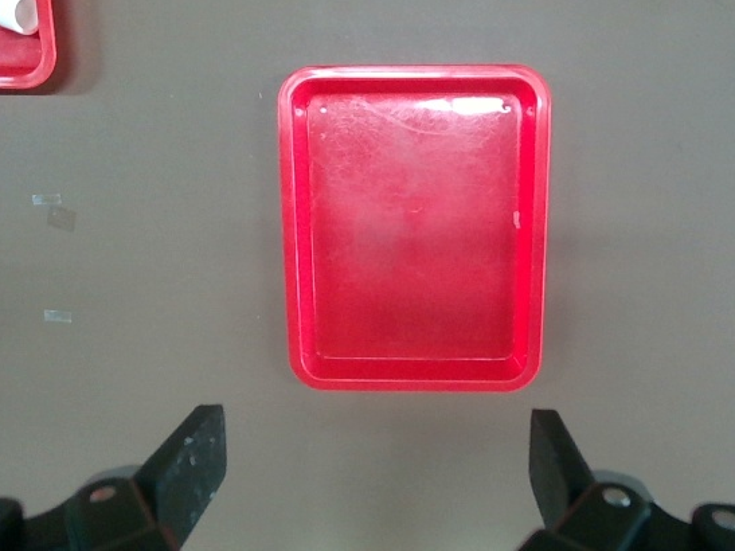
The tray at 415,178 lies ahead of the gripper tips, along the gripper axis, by 39cm.
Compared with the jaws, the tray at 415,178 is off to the right.
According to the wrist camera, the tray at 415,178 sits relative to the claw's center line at 7cm up.
